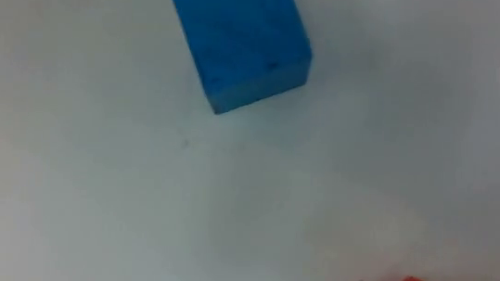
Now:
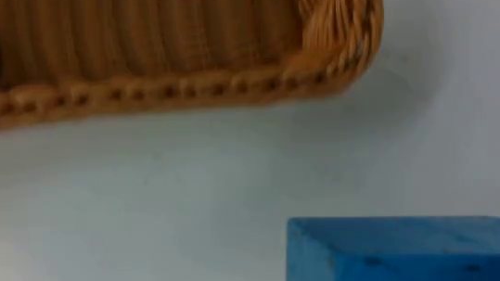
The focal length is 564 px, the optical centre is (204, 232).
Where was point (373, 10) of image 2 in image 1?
out of view
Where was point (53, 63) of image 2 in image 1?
out of view
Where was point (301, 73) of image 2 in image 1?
out of view
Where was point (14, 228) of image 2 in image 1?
out of view
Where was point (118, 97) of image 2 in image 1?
out of view
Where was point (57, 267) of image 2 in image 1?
out of view
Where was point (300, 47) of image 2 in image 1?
out of view
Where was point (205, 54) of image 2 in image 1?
out of view
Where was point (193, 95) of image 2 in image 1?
out of view
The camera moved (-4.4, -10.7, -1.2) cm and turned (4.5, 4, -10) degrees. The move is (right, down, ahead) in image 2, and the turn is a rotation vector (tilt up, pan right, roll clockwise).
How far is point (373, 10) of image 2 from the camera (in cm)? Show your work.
In image 1: out of view, so can't triangulate
Depth by eye ≈ 25.5 cm
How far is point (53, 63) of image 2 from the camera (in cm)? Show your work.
In image 1: out of view, so can't triangulate
Depth by eye ≈ 31.0 cm
